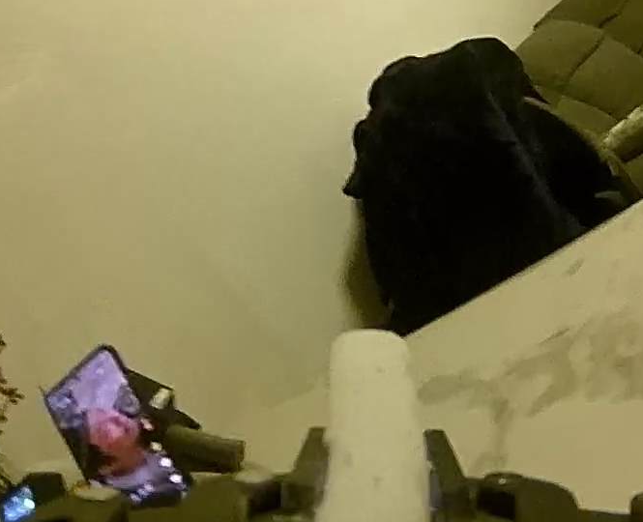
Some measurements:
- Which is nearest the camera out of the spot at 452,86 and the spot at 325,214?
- The spot at 452,86.
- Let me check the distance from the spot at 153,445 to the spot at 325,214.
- 1006 mm.
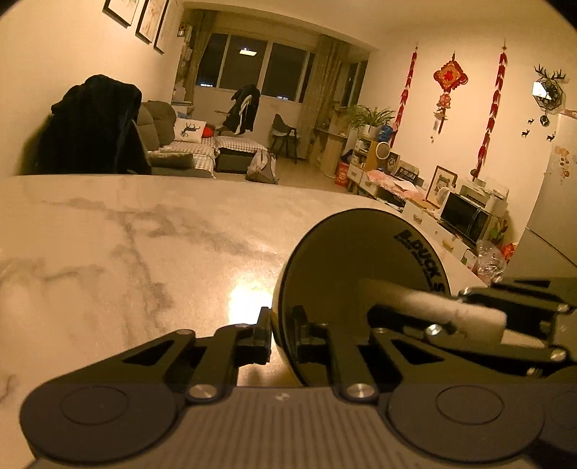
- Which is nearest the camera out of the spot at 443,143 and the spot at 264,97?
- The spot at 443,143.
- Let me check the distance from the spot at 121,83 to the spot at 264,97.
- 3808 mm.
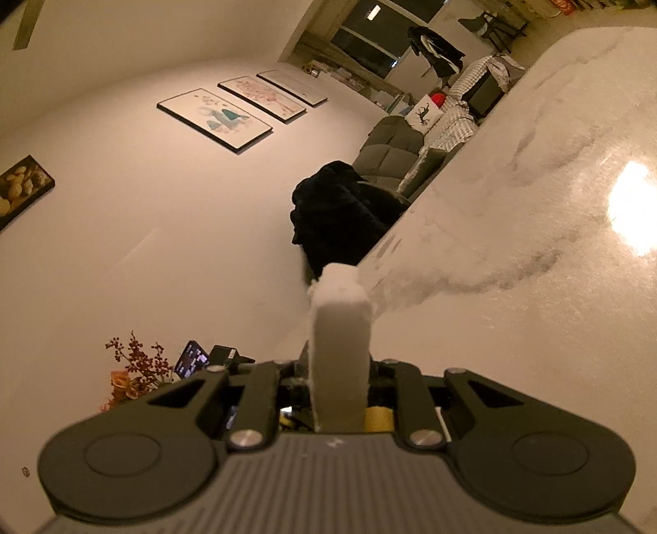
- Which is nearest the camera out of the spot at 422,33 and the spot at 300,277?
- The spot at 300,277.
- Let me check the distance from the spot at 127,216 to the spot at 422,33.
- 3442 mm.
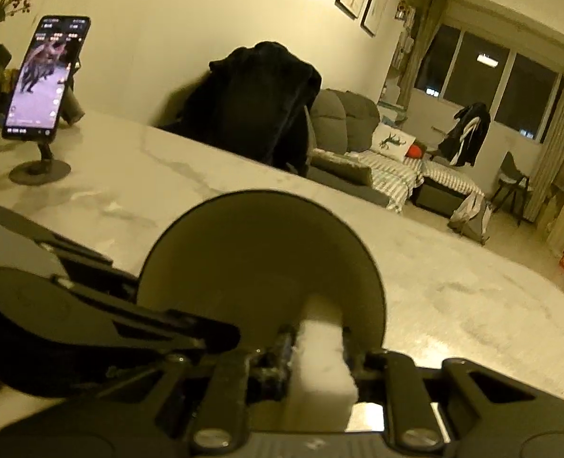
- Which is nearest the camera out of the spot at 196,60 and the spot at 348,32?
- The spot at 196,60.
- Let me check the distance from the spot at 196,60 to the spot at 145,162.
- 954 mm.
